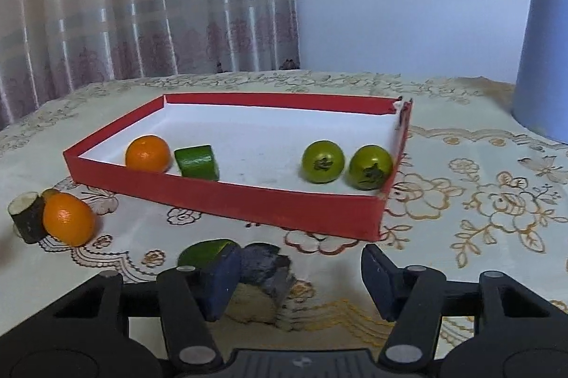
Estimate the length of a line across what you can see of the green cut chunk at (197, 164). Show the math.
Physical size ≈ 3.2 cm
Edges: (178, 167), (216, 162)
Size in the image = sqrt((216 - 178)^2 + (167 - 162)^2) = 38 px
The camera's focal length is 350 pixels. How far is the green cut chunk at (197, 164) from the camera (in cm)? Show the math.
Depth = focal length * physical size / size in the image = 350 * 3.2 / 38 = 29.5 cm
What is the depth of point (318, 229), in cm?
22.9
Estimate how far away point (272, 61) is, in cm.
133.2
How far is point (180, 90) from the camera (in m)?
0.571
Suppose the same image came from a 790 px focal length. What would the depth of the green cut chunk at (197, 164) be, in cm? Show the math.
Depth = focal length * physical size / size in the image = 790 * 3.2 / 38 = 66.5 cm
